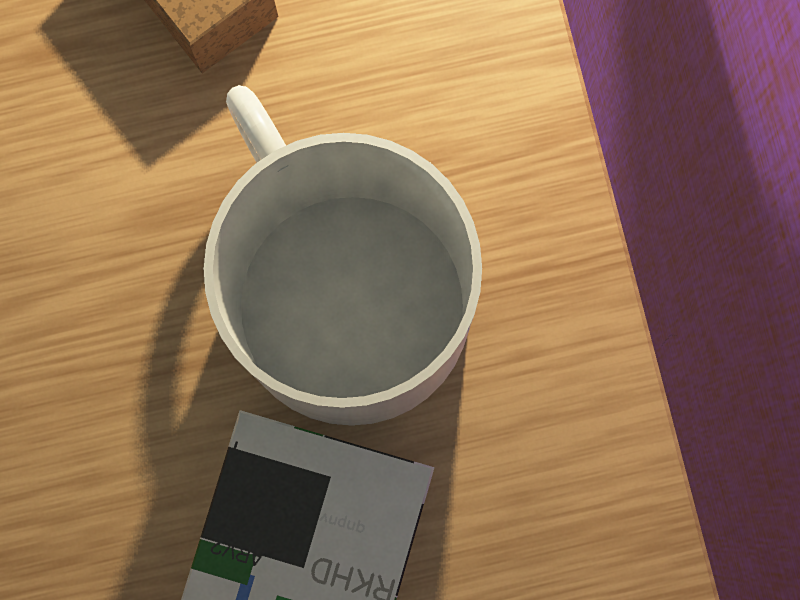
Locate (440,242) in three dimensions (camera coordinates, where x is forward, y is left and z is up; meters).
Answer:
(0.579, -0.016, 0.022)

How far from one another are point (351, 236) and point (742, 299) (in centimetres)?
20.3

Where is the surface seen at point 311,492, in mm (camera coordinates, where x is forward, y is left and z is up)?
(541, 32, -69)

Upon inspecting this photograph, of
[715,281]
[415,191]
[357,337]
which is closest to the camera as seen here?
[415,191]

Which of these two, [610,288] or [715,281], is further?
[715,281]

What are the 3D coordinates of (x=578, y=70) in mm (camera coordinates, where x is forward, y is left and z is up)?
(594, -71, 91)

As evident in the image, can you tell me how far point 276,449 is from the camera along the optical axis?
0.543 m

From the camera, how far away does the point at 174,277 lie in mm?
581

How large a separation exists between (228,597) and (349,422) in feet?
0.252

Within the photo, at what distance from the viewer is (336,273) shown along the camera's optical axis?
57.7 centimetres

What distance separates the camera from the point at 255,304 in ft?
1.888

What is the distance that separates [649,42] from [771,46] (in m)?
0.192

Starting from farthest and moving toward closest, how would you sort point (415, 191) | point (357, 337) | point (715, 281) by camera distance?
point (715, 281)
point (357, 337)
point (415, 191)

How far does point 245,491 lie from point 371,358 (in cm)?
7.2

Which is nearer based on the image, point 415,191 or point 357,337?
point 415,191

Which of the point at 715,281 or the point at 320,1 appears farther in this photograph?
the point at 715,281

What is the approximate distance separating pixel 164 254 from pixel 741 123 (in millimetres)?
241

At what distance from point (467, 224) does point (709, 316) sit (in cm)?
29.4

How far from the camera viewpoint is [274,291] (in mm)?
576

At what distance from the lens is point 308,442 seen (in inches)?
21.39

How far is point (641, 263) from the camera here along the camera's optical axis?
0.893 meters

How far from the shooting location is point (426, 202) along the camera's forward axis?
541 mm

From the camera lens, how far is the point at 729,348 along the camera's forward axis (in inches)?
28.62
